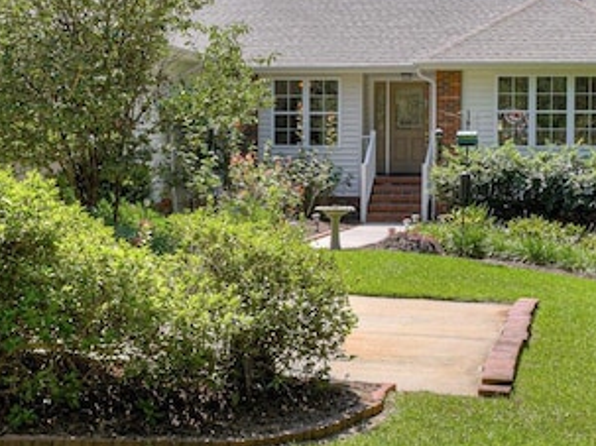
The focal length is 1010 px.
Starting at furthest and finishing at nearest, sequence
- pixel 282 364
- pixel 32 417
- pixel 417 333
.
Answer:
pixel 417 333 → pixel 282 364 → pixel 32 417

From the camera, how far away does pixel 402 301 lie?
997 cm

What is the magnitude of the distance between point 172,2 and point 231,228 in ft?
16.8

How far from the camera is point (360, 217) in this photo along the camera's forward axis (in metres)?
17.9

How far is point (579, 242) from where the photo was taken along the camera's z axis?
535 inches

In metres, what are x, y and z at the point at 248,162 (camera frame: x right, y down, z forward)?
(-0.69, -0.86, 14.13)

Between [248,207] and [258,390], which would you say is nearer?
[258,390]

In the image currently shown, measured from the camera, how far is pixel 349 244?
14264 mm

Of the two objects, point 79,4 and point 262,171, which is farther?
point 262,171

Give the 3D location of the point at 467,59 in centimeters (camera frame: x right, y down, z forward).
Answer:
(282, -273, 1685)

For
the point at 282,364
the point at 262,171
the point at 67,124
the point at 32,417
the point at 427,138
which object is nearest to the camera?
the point at 32,417

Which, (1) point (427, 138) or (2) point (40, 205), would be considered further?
(1) point (427, 138)

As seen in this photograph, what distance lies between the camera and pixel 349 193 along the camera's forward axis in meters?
19.0

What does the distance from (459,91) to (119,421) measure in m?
12.9

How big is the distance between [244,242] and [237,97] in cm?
541

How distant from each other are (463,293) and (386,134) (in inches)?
405

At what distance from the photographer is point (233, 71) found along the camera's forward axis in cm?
1163

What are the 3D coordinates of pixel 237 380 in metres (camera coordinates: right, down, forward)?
(-0.37, 0.95, 6.07)

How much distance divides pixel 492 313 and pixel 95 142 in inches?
179

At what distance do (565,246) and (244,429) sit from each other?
8131 mm

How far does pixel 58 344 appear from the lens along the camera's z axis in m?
5.41

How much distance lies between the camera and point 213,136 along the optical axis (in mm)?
16590

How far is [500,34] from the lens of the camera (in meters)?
17.5
